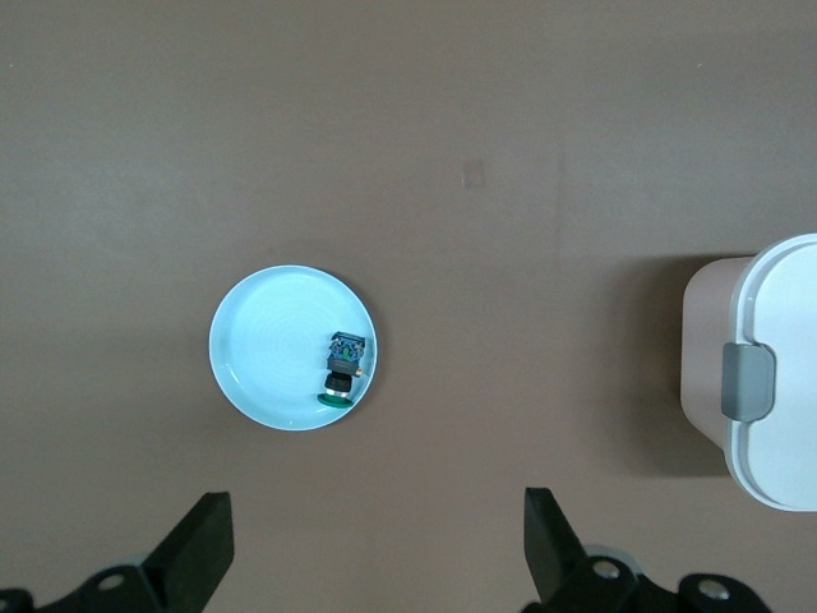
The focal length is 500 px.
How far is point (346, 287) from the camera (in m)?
0.53
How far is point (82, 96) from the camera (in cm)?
53.2
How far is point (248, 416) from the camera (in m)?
0.55
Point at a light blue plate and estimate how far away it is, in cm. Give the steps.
Pixel: (276, 322)
Opposite edges: (209, 348), (375, 348)
Apparent span = 375 - 209 = 166 px
Actual span ≈ 18.3 cm
Depth = focal length * actual span / apparent span = 500 * 18.3 / 166 = 55.1 cm
